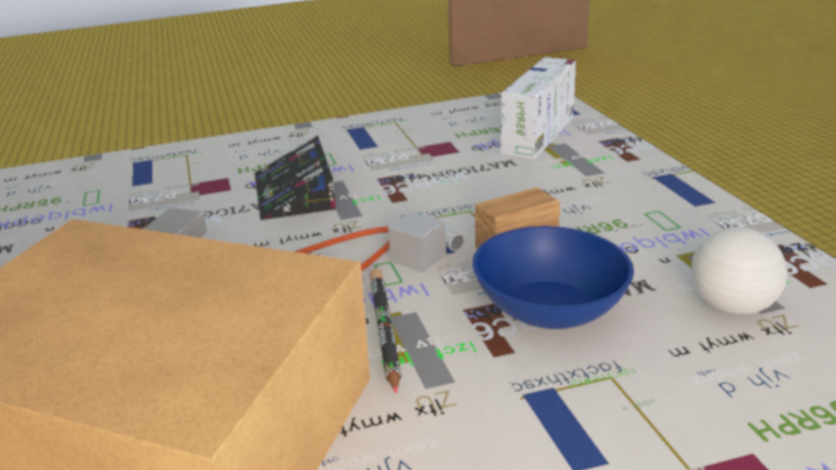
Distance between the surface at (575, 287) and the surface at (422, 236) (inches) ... 4.5
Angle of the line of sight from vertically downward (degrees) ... 61
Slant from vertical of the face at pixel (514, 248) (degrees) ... 27
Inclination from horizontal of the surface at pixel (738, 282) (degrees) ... 75
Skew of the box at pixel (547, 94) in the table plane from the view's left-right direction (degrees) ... 63
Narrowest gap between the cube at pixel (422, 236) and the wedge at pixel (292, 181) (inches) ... 3.8
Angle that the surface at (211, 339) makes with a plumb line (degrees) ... 90
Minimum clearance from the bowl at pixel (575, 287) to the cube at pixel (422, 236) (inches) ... 1.8
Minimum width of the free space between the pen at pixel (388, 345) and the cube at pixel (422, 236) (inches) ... 0.9
